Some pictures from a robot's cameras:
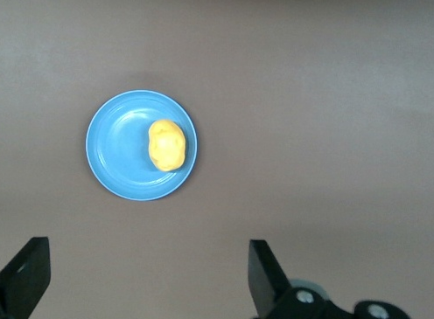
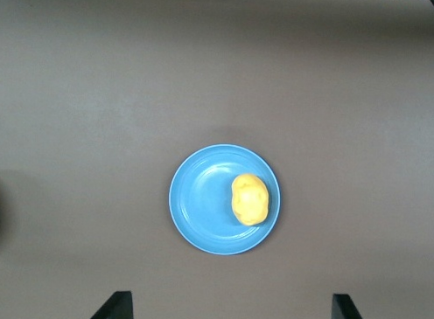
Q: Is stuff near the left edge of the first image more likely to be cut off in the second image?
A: No
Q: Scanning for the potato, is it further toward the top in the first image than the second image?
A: Yes
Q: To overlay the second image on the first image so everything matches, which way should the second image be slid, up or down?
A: Up
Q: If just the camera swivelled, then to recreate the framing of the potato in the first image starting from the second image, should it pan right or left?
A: Right
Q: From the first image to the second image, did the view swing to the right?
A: No
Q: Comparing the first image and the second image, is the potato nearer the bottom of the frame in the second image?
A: Yes
